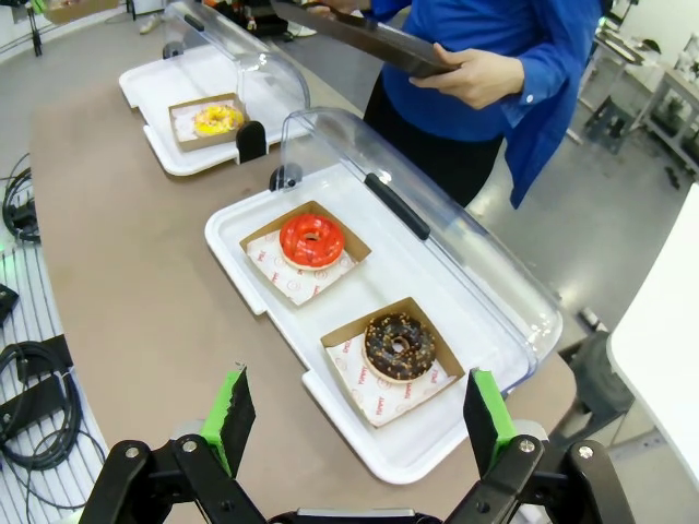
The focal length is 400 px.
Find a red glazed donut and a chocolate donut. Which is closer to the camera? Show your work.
Red glazed donut: pixel (311, 239), depth ≈ 55.5 cm
Chocolate donut: pixel (391, 330), depth ≈ 49.5 cm
Compare the depths: 49.5 < 55.5
Closer to the camera: chocolate donut
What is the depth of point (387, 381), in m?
0.475
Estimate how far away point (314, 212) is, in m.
0.598
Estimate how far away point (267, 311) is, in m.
0.495
